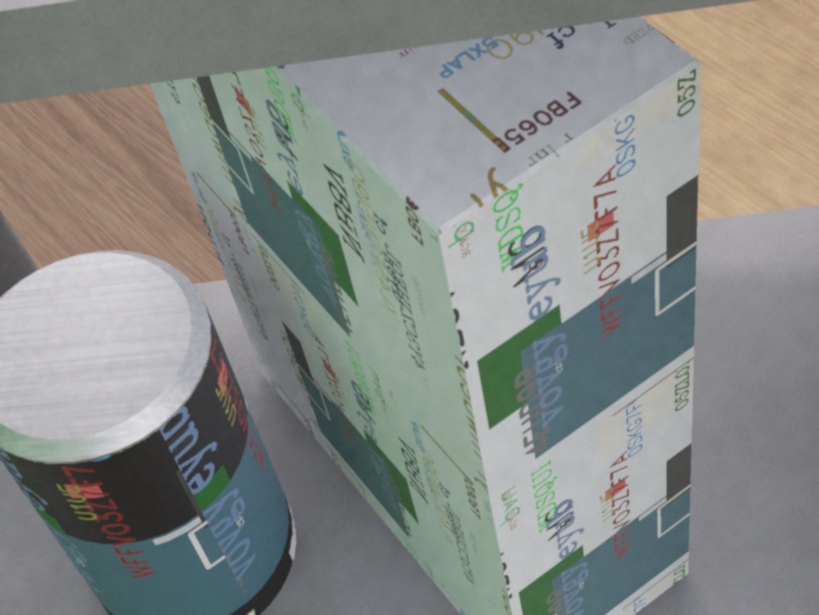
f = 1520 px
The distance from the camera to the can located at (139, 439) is 37.7 cm.
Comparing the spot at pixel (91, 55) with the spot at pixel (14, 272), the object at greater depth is the spot at pixel (14, 272).
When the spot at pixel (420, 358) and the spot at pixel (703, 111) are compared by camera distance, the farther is the spot at pixel (703, 111).
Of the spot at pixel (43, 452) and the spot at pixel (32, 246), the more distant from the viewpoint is the spot at pixel (32, 246).
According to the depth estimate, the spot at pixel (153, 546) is 41.4 cm from the camera.
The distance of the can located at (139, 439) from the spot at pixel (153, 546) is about 5.0 cm.
